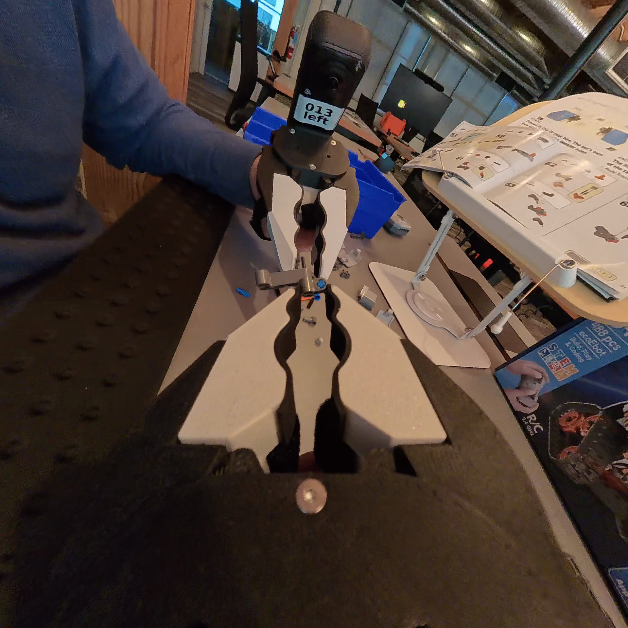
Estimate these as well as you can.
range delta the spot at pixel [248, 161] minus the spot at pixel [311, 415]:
104 mm
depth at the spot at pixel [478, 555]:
43 mm
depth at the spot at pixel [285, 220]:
212 mm
